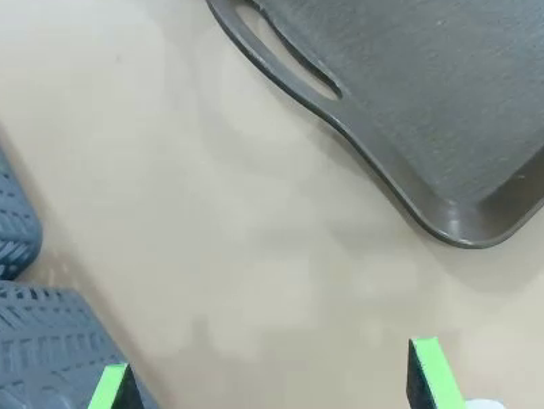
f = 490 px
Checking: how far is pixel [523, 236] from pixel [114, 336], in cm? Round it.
22
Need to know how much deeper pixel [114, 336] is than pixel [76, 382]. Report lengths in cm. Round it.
6
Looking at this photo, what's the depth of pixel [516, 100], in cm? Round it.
24
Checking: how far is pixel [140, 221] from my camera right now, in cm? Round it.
26
